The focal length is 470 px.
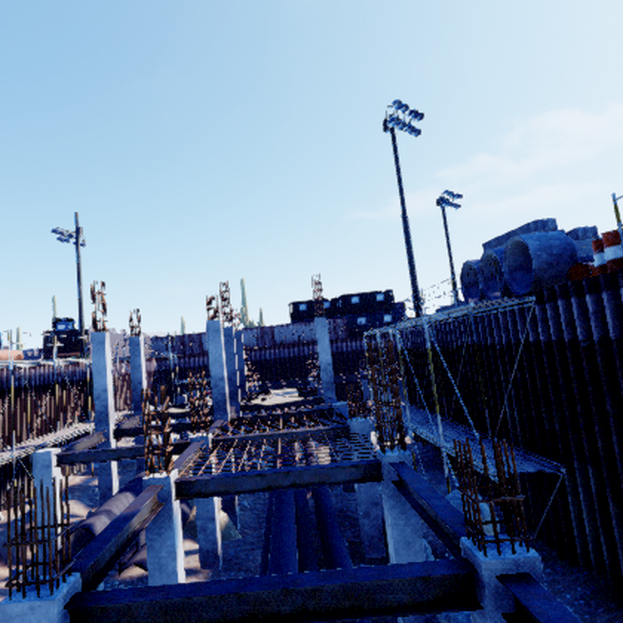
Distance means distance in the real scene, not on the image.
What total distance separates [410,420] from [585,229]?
10.4 m

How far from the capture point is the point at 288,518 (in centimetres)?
1331

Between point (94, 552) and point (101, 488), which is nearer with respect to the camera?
point (94, 552)

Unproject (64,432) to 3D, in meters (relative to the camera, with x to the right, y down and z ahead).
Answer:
(-13.82, 6.71, 25.53)

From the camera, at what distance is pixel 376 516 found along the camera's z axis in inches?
586

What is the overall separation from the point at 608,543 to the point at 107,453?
1330 cm

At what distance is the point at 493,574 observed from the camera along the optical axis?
513 centimetres

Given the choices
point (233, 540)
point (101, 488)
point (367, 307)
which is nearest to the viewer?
point (233, 540)

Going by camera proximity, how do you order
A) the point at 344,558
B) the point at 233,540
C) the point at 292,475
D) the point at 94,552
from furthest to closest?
the point at 233,540 > the point at 344,558 > the point at 292,475 > the point at 94,552

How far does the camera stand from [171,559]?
9.67 m

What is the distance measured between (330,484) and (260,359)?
131ft

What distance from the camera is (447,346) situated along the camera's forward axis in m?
19.0

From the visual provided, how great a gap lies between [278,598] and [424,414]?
1725 cm

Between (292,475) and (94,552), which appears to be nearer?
(94,552)

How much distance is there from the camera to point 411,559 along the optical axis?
32.7ft

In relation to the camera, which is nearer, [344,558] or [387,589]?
[387,589]

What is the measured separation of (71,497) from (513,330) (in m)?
20.8

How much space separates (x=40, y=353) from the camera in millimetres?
50443

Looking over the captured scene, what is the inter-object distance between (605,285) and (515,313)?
389 centimetres

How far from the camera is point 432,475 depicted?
2014 centimetres

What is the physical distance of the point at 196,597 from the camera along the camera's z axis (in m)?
5.04

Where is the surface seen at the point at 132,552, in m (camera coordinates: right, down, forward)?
(-5.55, 7.39, 14.46)

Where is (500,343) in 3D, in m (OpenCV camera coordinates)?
(5.42, 0.90, 14.47)
